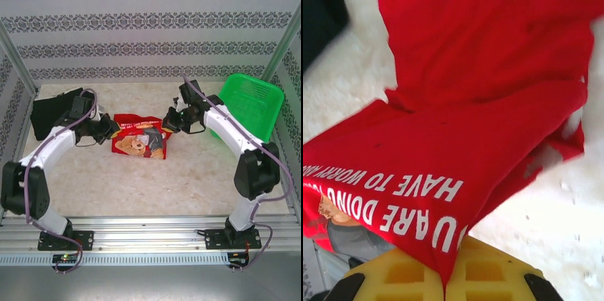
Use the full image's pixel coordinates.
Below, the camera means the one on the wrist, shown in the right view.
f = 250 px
Input: between the spot at pixel x=320, y=274 and the spot at pixel x=577, y=214 which is further from camera
Output: the spot at pixel x=320, y=274
Input: Is the spot at pixel x=319, y=279 more than 100 centimetres from where the picture was taken? Yes or no?
Output: no
Input: How far from the spot at pixel x=320, y=274 is the spot at pixel x=577, y=214, in cm? Write numbers in words.
Output: seventy-eight centimetres
Input: Camera-to-spot at pixel x=407, y=57 range, in cm? Write numbers in words.
Output: thirty centimetres
Input: How far into the scene is the spot at pixel x=460, y=72, counting from the camera, in cm? Write numbers in words.
Output: twenty-six centimetres
Input: I want the depth gap: how far behind the spot at pixel x=391, y=213 is the spot at pixel x=450, y=88, in cm? Write numbers in words.
Output: nineteen centimetres
Input: I'd like to know the distance between the spot at pixel x=407, y=57 and the spot at pixel x=450, y=88. In cm, please. Write numbers in words.
Output: seven centimetres
